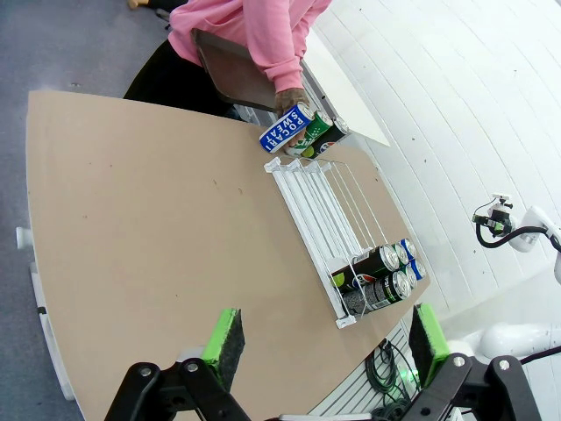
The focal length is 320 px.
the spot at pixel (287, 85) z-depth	29 inches
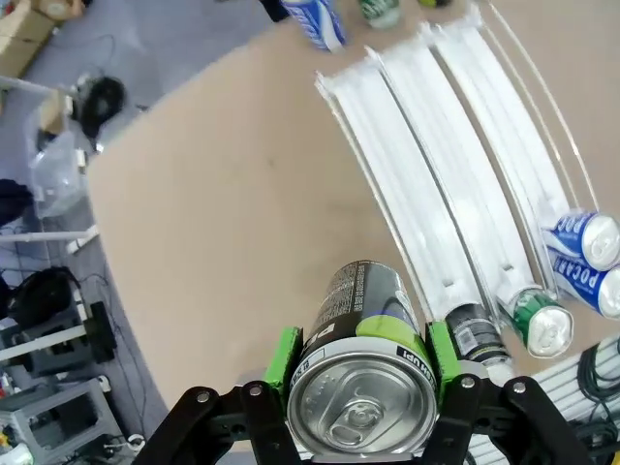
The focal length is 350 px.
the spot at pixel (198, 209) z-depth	20 inches
